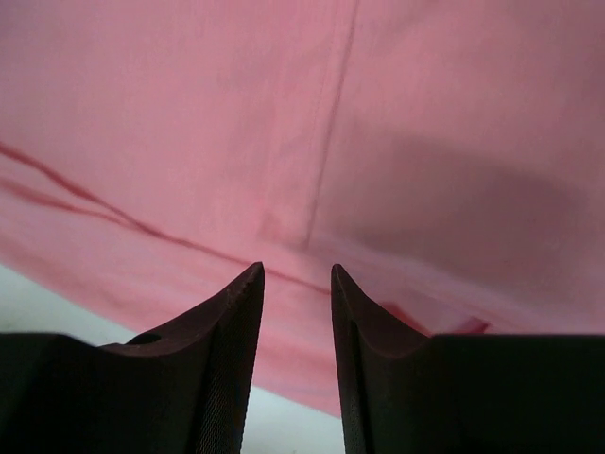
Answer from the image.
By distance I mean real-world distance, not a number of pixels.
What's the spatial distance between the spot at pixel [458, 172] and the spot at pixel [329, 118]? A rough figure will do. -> 5 cm.
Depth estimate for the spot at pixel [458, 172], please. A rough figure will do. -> 14 cm.
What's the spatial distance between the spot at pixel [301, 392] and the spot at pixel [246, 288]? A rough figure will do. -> 14 cm.
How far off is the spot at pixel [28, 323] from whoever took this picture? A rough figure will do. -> 30 cm.
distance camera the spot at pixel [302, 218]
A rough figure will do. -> 17 cm.
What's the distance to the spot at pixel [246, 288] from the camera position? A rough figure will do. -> 12 cm.
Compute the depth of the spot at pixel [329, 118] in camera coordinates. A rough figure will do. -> 15 cm.
